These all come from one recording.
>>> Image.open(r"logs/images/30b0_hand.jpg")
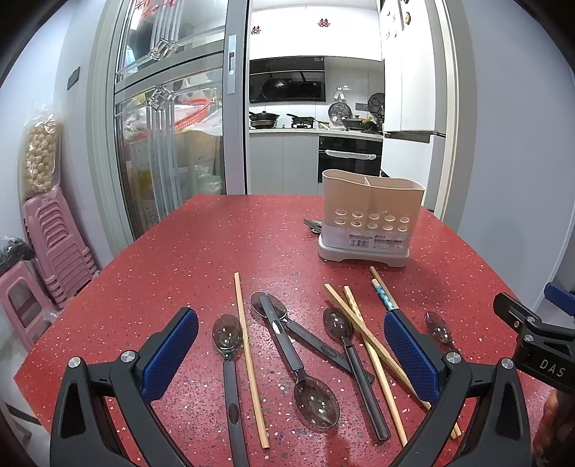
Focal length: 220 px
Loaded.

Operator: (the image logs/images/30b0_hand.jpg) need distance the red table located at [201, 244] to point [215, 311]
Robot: ~18.5 centimetres
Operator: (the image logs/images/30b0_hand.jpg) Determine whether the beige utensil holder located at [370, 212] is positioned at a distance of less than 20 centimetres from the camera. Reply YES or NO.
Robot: NO
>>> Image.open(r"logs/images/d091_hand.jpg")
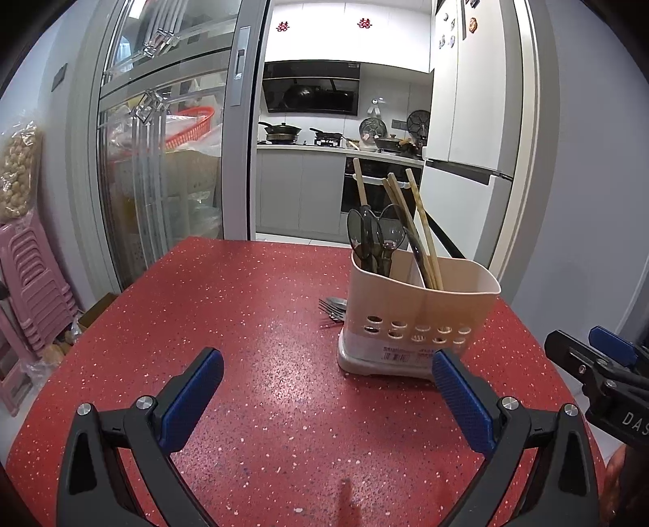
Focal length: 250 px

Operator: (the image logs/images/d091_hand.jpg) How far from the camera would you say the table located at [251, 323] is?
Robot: Its depth is about 33.0 centimetres.
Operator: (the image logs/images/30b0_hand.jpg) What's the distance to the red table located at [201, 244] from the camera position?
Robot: 39.2 centimetres, roughly.
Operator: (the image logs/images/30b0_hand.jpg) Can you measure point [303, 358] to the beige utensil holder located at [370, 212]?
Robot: Somewhere around 21.0 centimetres.
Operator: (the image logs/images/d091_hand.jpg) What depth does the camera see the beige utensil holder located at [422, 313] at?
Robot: 21.5 centimetres from the camera.
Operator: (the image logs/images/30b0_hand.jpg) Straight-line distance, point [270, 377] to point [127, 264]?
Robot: Roughly 33.2 centimetres in a straight line.
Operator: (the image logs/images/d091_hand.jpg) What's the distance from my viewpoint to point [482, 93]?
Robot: 49.9 centimetres.
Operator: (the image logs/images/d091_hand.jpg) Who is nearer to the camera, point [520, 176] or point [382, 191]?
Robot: Point [520, 176] is nearer.
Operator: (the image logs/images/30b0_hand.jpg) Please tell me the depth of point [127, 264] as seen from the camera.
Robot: Estimated at 32.7 centimetres.
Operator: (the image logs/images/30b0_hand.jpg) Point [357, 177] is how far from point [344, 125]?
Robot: Straight line: 190.2 centimetres.
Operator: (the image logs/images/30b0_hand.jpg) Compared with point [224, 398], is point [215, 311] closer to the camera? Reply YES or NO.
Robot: NO
